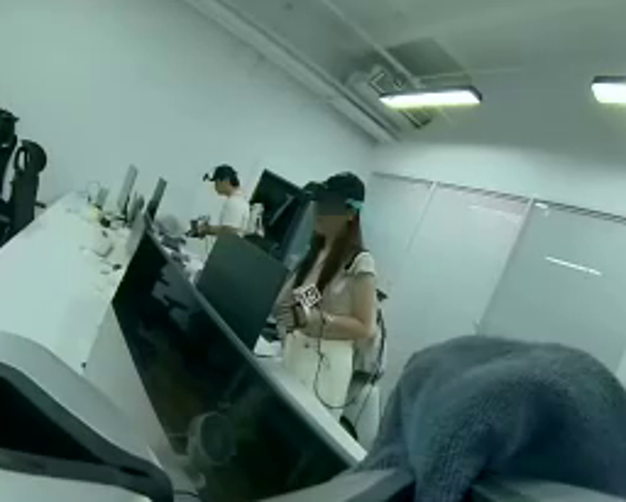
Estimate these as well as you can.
* **excess range of the spot at pixel (363, 162) relative to the spot at pixel (473, 326):** 6.8 ft
* **farther one between the spot at pixel (475, 57) and the spot at pixel (585, 172):** The spot at pixel (475, 57)
* **depth at the spot at pixel (502, 135):** 10.6 ft
* **depth reading for the spot at pixel (592, 243):** 7.1 ft
* **the spot at pixel (113, 456) depth estimate:** 0.3 ft
